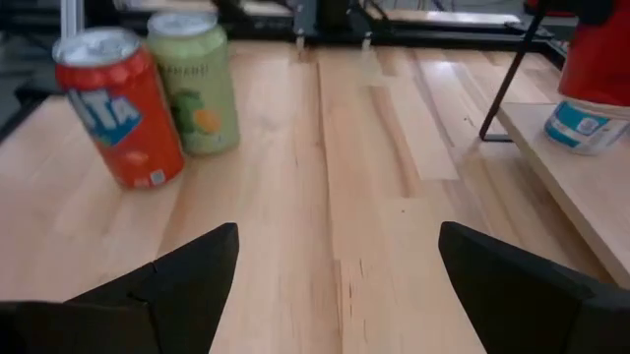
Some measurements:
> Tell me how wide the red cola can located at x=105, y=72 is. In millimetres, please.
65 mm
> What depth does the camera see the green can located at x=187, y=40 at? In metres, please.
0.24 m
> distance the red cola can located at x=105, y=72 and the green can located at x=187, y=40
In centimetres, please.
6 cm
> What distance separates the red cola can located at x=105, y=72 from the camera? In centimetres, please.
21 cm
